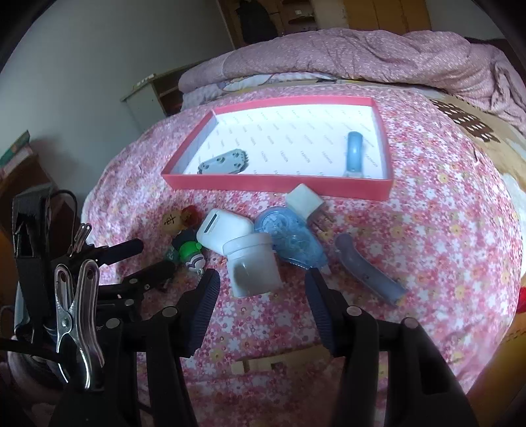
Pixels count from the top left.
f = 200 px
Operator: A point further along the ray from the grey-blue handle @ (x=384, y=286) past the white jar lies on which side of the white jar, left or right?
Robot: left
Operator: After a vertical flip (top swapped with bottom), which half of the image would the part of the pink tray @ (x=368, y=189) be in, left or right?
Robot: right
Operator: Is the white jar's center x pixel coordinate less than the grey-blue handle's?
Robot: yes
